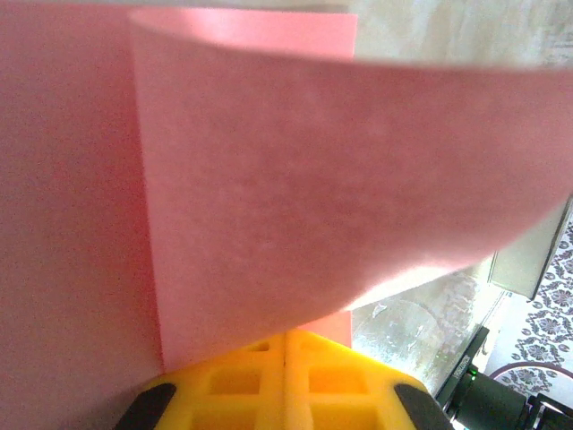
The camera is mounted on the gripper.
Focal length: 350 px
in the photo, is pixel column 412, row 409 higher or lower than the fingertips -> lower
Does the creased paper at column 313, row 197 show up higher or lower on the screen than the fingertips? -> higher
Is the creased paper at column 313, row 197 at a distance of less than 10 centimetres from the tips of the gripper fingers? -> yes
